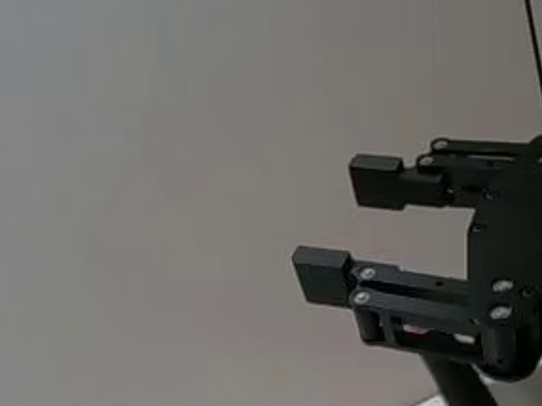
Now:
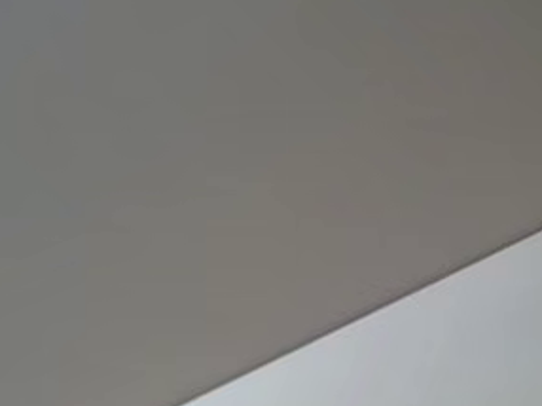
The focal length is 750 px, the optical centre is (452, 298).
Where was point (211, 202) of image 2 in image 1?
[74, 399]
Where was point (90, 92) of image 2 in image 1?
out of view
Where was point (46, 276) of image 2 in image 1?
out of view
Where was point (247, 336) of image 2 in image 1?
out of view
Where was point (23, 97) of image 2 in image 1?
out of view
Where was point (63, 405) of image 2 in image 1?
out of view
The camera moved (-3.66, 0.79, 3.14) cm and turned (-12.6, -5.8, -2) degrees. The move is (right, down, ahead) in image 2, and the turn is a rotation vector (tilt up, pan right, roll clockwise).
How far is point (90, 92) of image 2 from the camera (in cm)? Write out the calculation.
Match in image 1: out of view, so can't triangulate
Depth by eye: about 34.7 cm
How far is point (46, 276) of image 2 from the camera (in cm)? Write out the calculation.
Match in image 1: out of view, so can't triangulate
Depth by eye: about 37.1 cm
